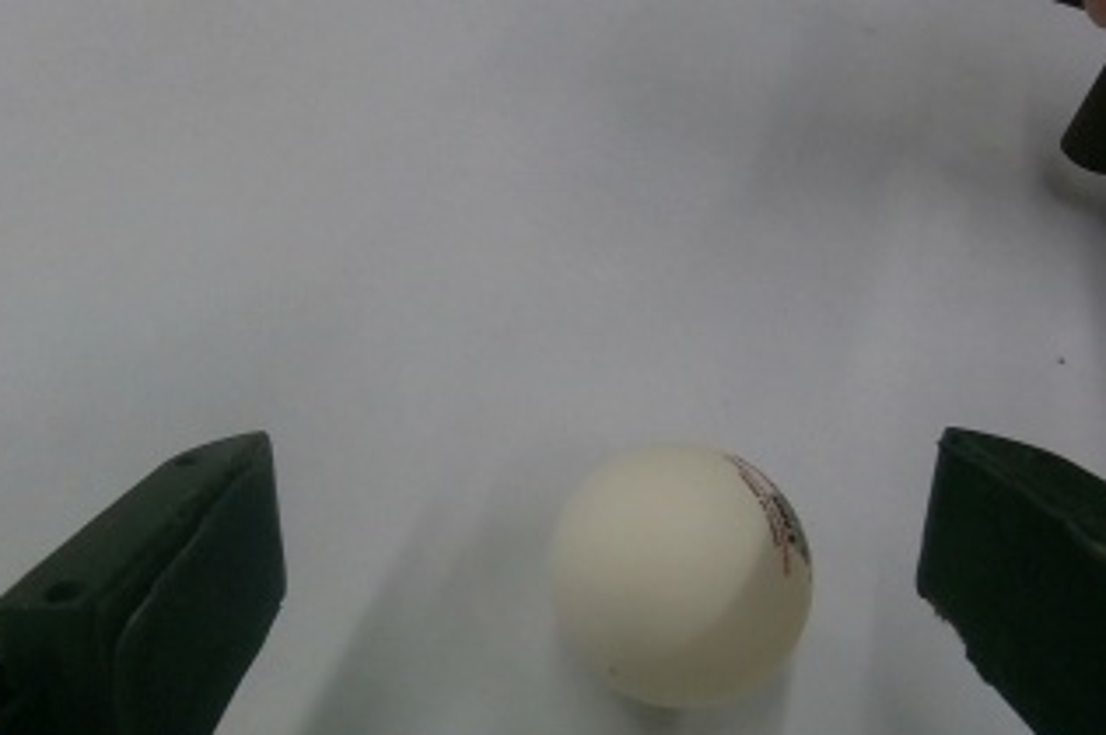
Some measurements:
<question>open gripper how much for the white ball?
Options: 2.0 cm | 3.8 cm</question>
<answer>3.8 cm</answer>
